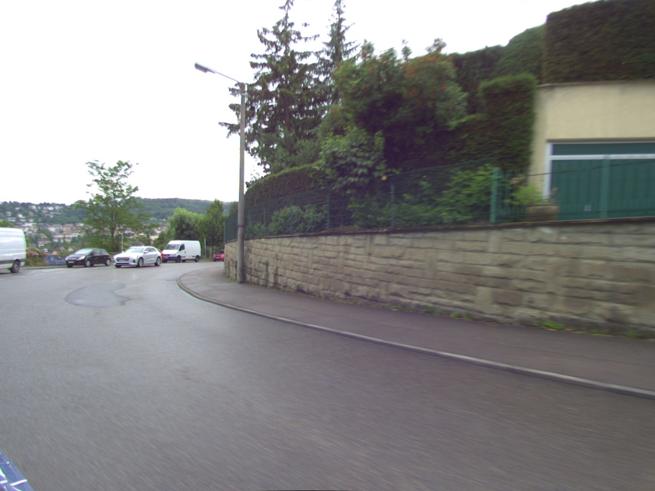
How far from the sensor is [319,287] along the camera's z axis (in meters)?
11.8

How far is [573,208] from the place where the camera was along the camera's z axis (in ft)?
27.3

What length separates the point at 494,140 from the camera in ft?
28.4

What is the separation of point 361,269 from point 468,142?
3.81 metres

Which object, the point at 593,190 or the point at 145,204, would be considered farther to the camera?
the point at 145,204

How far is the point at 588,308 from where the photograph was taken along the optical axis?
22.6ft

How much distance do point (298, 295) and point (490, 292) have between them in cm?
558

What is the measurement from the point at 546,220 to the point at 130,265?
94.6 ft

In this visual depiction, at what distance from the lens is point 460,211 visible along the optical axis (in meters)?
8.71

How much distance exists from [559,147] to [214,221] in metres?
49.7

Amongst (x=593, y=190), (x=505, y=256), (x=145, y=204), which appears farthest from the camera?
(x=145, y=204)

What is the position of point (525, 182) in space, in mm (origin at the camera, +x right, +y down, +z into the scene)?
(3916, -1224, 8314)

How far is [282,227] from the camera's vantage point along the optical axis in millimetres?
14482

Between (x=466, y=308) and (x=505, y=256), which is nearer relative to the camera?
(x=505, y=256)

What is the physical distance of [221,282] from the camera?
16011 mm

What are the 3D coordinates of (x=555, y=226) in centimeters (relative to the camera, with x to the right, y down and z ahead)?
(390, -32, 719)

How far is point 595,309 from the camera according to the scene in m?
6.81

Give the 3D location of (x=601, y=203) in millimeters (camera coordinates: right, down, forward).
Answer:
(5323, -783, 8202)

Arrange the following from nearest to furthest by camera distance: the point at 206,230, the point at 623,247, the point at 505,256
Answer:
the point at 623,247
the point at 505,256
the point at 206,230

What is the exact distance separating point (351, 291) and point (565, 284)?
503cm

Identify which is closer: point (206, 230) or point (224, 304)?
point (224, 304)

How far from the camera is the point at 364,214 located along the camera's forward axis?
415 inches

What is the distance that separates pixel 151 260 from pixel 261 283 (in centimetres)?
2084
